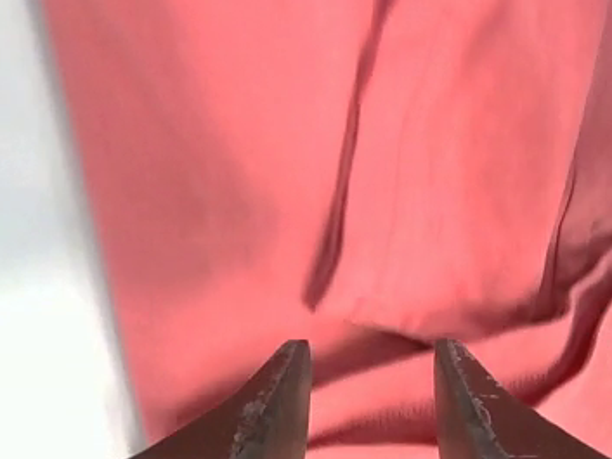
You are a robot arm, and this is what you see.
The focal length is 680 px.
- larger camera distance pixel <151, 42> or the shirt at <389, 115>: the shirt at <389, 115>
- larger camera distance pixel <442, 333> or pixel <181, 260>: pixel <442, 333>
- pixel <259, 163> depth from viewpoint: 0.19 m
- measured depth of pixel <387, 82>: 0.20 m
